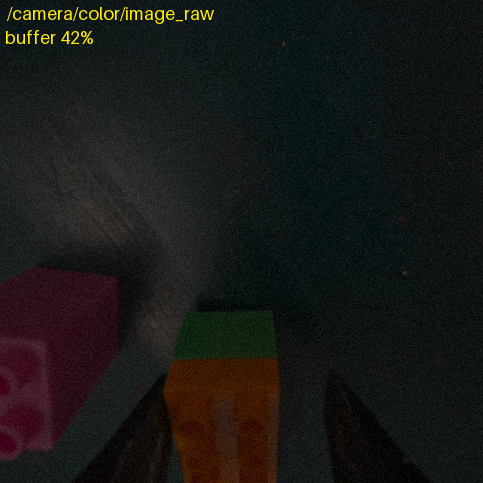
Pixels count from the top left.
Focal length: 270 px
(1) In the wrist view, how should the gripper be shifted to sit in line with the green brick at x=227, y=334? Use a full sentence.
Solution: In its own frame, the gripper should go toward the green brick at x=227, y=334 by 0.4 centimetres left and 2.2 centimetres up.
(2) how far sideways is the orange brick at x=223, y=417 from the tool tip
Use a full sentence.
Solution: Taken left-right from the claw, the orange brick at x=223, y=417 is located 0.5 centimetres left.
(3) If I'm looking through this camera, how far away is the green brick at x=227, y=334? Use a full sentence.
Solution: The depth of the green brick at x=227, y=334 is 8.9 centimetres.
